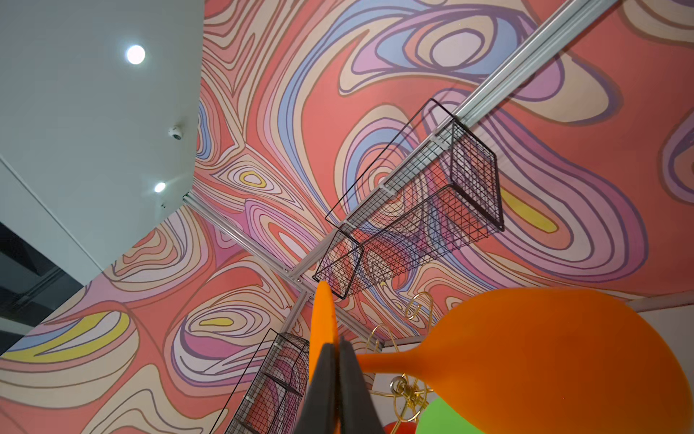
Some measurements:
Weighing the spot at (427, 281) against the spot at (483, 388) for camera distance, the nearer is the spot at (483, 388).
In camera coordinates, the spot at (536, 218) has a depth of 45 cm.
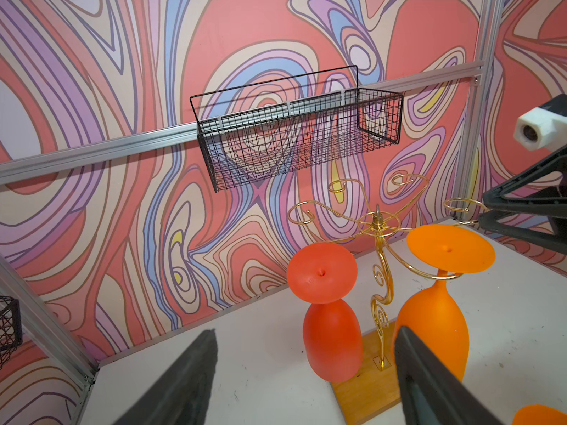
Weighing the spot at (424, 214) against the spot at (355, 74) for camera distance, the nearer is the spot at (355, 74).
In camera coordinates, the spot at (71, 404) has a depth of 58 cm.
